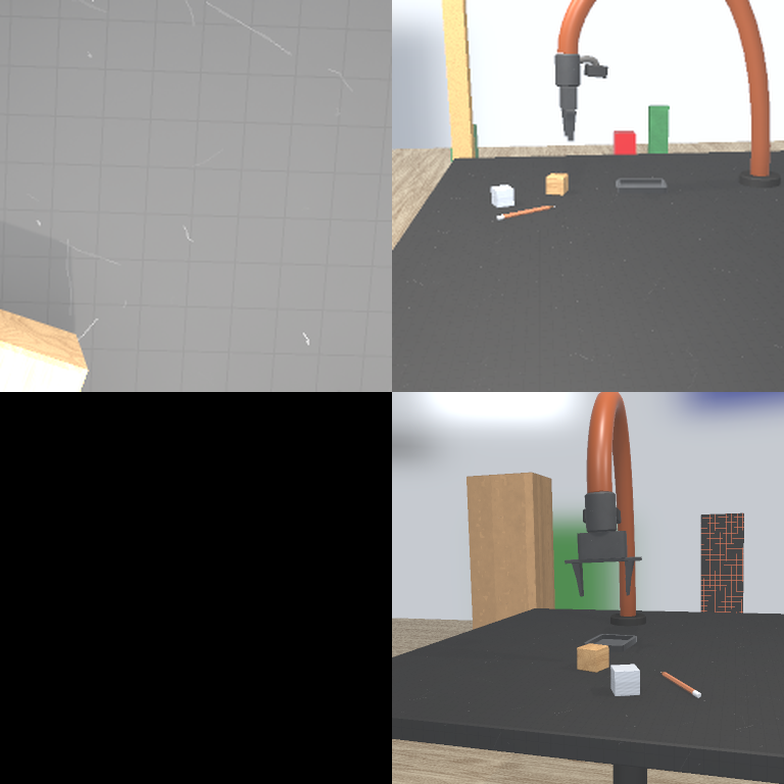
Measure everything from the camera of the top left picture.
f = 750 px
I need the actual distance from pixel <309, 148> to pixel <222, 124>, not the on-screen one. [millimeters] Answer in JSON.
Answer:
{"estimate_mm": 29}
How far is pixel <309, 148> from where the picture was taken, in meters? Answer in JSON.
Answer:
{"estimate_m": 0.254}
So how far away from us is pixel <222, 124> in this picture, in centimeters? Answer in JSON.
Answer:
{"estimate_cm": 24.6}
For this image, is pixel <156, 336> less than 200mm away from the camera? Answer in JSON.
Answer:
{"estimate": false}
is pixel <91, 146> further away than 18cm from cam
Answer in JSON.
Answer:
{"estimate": true}
